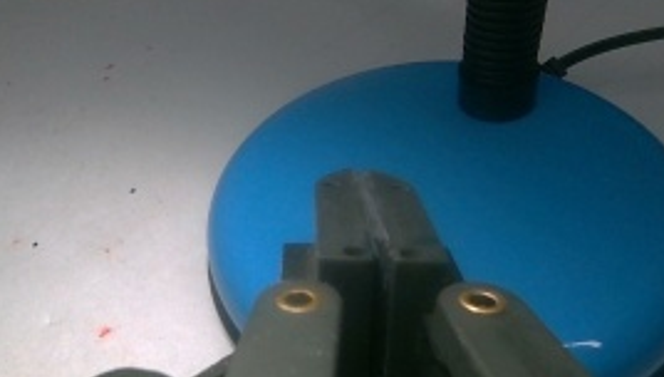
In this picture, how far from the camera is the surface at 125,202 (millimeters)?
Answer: About 197 millimetres.
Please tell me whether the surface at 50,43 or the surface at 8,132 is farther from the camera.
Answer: The surface at 50,43 is the farther one.
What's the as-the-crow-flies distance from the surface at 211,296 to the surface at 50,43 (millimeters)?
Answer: Close to 218 millimetres.
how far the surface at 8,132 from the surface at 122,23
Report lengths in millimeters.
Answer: Straight line: 106 millimetres.
